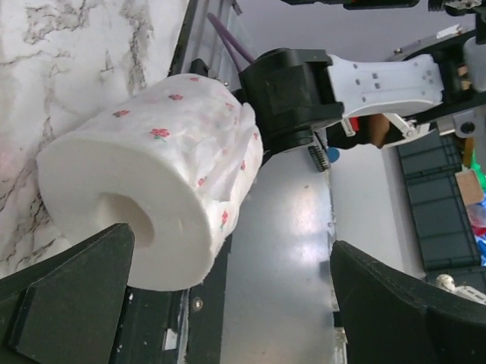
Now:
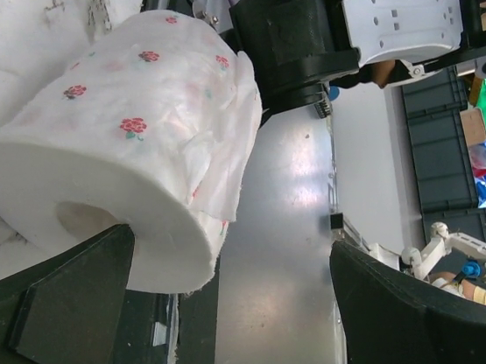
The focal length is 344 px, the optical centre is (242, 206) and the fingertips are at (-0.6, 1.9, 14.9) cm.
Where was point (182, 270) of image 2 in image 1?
[186, 260]
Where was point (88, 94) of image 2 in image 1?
[130, 114]
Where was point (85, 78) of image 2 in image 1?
[128, 107]
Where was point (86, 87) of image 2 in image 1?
[129, 111]
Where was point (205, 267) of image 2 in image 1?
[206, 253]
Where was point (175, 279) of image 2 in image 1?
[180, 271]
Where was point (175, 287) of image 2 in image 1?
[180, 281]
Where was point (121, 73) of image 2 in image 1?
[154, 104]
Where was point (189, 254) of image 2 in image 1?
[193, 240]
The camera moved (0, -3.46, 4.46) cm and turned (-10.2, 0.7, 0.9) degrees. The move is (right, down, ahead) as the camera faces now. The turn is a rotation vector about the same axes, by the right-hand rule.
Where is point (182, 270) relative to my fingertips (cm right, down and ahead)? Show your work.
In image 1: (186, 260)
Lens distortion: small
With the camera's turn undone = (186, 260) rotated by (10.2, -0.7, -0.9) degrees = (183, 199)
Disparity in y = 199 - 270 = -71 px
Pixels from centre = 199 - 206 = -7 px
Depth = (focal length * move down - pixels from centre * move ahead) / disparity = (344 * (-3.46) - (-7) * 4.46) / (-71) = (-1190.24 - (-31.22)) / (-71) = -1159.02 / (-71) = 16.3 cm
Right of the camera = (x - centre x) * depth / focal length = (182 - 242) * 16.3 / 344 = -2.8 cm
Down from the camera = (y - centre y) * depth / focal length = (270 - 206) * 16.3 / 344 = 3.0 cm
From the fingertips = (right, down, depth) - fingertips = (-2.8, 3.0, 16.3) - (-0.6, 1.9, 14.9) = (-2.2, 1.1, 1.4) cm
Between the fingers? no
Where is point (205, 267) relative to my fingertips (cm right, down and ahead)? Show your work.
In image 1: (206, 253)
Lens distortion: small
With the camera's turn undone = (206, 253) rotated by (10.2, -0.7, -0.9) degrees = (202, 192)
Disparity in y = 192 - 267 = -75 px
Pixels from centre = 192 - 206 = -14 px
Depth = (focal length * move down - pixels from centre * move ahead) / disparity = (344 * (-3.46) - (-14) * 4.46) / (-75) = (-1190.24 - (-62.44)) / (-75) = -1127.8 / (-75) = 15.0 cm
Right of the camera = (x - centre x) * depth / focal length = (205 - 242) * 15.0 / 344 = -1.6 cm
Down from the camera = (y - centre y) * depth / focal length = (267 - 206) * 15.0 / 344 = 2.7 cm
From the fingertips = (right, down, depth) - fingertips = (-1.6, 2.7, 15.0) - (-0.6, 1.9, 14.9) = (-1.0, 0.8, 0.1) cm
Between the fingers? yes
